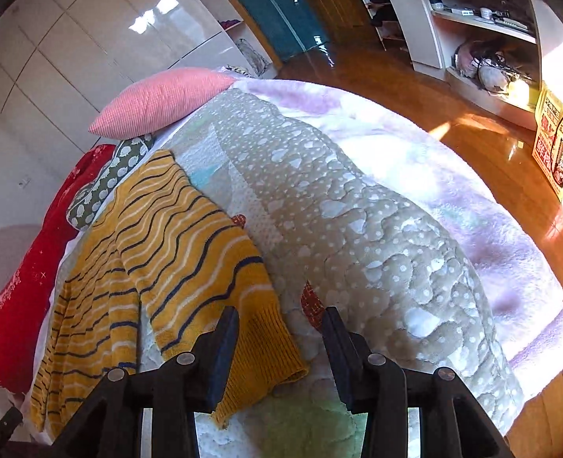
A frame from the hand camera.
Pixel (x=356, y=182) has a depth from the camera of 17 centimeters.
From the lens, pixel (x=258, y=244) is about 18 centimeters away.
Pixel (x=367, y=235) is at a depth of 14 centimeters.
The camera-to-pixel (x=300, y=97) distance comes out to 31 centimeters.
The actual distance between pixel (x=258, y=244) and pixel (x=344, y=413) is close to 13 centimeters.
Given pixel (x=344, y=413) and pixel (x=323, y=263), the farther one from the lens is pixel (x=323, y=263).
